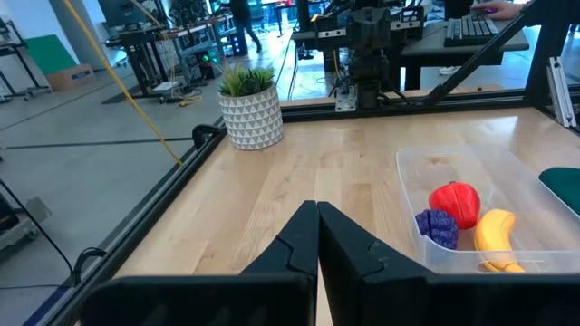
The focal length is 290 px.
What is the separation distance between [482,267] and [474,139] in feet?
1.122

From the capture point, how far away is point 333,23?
510 mm

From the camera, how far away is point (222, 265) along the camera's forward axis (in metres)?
0.385

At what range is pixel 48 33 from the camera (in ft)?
16.291

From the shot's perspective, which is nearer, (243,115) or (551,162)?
(551,162)

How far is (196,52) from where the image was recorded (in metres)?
4.775

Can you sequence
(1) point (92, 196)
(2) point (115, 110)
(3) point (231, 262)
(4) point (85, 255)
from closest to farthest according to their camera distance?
(3) point (231, 262)
(4) point (85, 255)
(1) point (92, 196)
(2) point (115, 110)

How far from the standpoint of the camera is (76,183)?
7.978 feet

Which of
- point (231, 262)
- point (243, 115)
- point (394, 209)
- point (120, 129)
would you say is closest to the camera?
point (231, 262)

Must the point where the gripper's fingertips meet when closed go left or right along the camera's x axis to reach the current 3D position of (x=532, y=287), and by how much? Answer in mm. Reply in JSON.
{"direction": "right", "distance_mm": 19}

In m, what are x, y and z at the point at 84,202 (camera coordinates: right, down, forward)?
(-1.548, 0.274, 2.168)

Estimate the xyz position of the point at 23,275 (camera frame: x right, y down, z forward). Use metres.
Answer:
(-1.473, 0.603, 1.591)

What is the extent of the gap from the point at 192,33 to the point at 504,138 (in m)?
4.930

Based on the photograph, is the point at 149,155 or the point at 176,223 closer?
the point at 176,223

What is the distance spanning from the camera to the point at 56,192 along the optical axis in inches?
92.79

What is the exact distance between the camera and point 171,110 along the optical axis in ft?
12.373

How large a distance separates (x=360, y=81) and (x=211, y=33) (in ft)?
16.491

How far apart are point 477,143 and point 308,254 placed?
604 millimetres

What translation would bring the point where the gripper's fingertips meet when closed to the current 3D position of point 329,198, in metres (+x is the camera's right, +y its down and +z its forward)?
(0.050, 0.034, 0.363)

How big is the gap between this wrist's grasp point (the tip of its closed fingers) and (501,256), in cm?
28.5

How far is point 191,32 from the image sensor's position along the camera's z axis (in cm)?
443.6

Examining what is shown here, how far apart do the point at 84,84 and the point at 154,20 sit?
9.727ft

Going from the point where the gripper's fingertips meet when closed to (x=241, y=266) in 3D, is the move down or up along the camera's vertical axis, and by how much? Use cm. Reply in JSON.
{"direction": "down", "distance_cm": 11.2}

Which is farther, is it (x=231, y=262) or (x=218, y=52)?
(x=218, y=52)

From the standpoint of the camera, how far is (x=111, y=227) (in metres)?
1.867

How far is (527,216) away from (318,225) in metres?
0.427

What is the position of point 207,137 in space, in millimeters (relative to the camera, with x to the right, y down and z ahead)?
(-210, -70, 725)
